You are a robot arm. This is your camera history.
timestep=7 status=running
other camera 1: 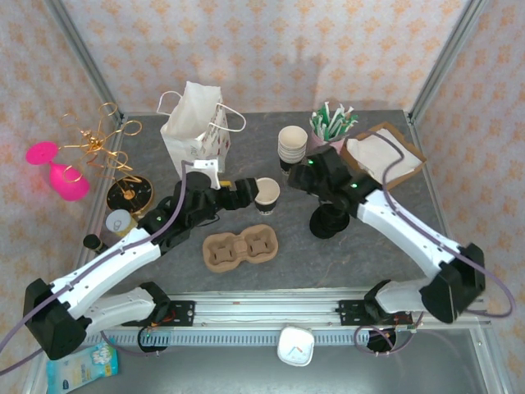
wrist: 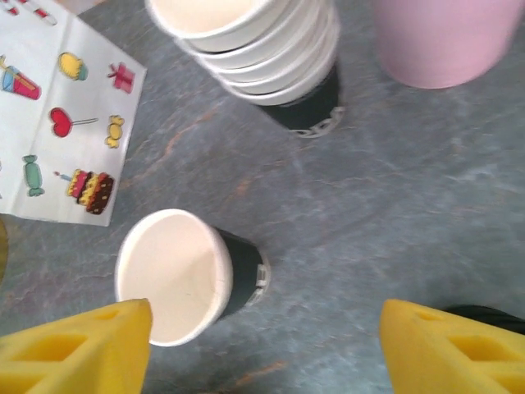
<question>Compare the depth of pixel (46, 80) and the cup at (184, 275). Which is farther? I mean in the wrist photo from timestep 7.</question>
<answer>pixel (46, 80)</answer>
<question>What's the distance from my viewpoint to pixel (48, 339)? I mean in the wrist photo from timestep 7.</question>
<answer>70 mm</answer>
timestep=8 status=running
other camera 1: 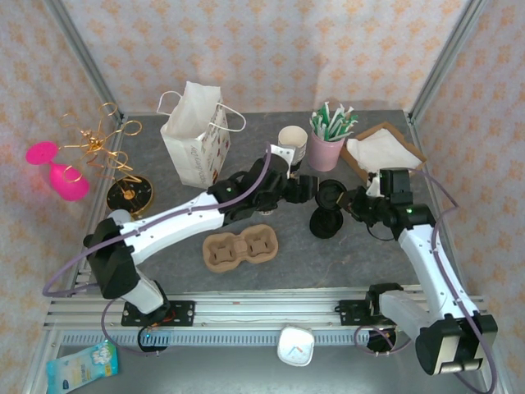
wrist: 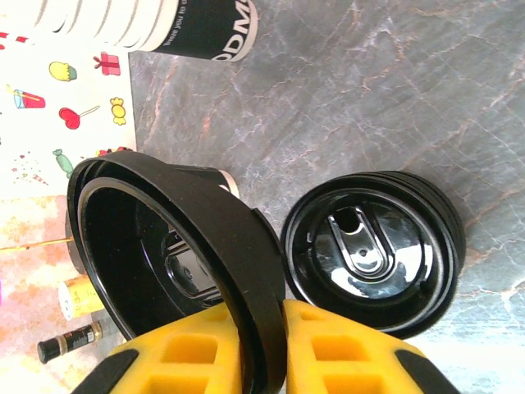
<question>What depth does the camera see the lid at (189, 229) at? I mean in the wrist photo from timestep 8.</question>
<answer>69 mm</answer>
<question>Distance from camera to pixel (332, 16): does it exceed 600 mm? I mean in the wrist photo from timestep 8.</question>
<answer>no</answer>
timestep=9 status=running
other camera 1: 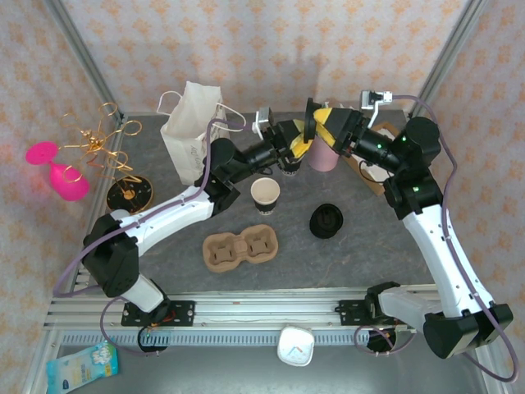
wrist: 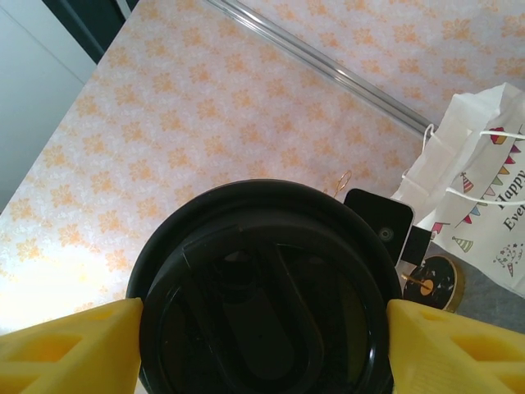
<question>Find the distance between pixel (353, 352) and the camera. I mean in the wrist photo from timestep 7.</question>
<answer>258 mm</answer>
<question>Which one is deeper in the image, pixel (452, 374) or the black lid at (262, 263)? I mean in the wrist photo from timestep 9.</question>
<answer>the black lid at (262, 263)</answer>
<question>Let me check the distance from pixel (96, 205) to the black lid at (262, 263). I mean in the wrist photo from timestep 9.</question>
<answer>775 mm</answer>
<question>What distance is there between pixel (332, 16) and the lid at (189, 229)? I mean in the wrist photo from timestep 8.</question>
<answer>243 mm</answer>
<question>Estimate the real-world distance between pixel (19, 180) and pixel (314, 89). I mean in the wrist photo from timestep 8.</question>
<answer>359 mm</answer>
